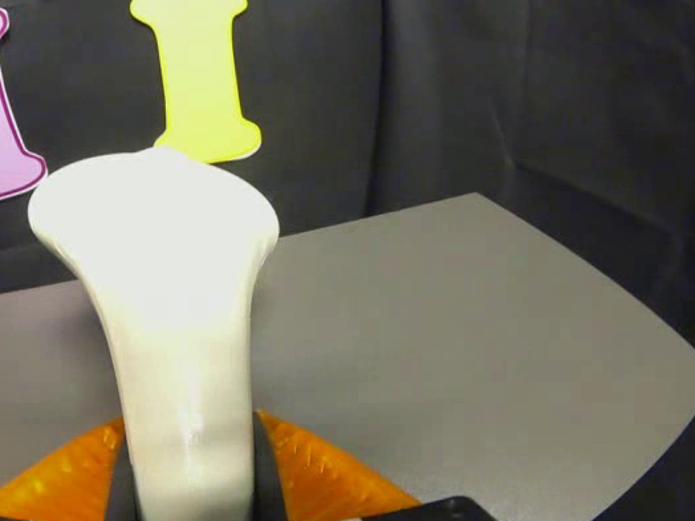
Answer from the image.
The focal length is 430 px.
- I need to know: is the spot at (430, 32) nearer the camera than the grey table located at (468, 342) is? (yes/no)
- no
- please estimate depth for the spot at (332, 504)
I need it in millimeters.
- around 91 millimeters
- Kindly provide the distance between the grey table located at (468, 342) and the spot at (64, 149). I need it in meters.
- around 0.565 meters
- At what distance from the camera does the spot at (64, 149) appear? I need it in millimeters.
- around 487 millimeters
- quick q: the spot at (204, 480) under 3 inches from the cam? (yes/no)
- no
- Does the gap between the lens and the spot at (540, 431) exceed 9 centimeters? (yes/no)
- yes
